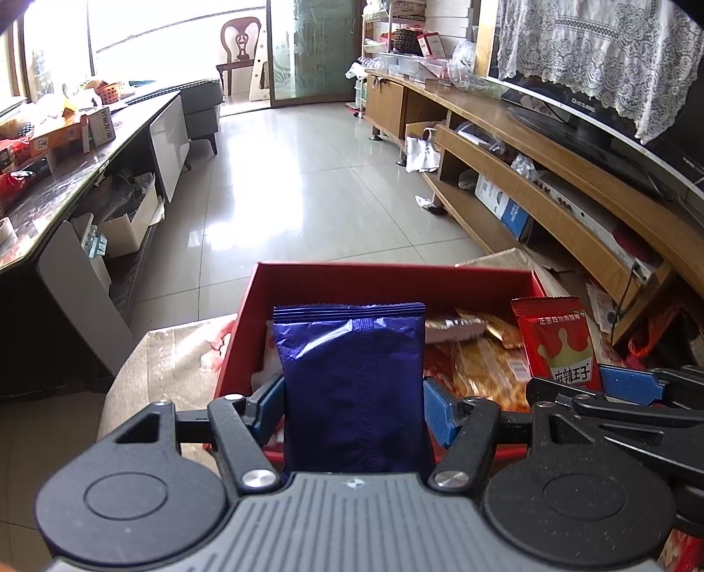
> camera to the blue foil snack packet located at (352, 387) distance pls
about 14.2 centimetres
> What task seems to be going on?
Picking up or placing packets at a box
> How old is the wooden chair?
The photo can't show how old the chair is.
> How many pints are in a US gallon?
8 pints
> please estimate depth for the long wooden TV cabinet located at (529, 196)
about 55.4 centimetres
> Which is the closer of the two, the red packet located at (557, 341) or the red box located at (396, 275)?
the red packet
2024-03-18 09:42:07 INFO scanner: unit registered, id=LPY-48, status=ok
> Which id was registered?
LPY-48
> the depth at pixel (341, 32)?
about 196.6 centimetres
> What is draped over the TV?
A white lace cloth is draped over the top of the TV.
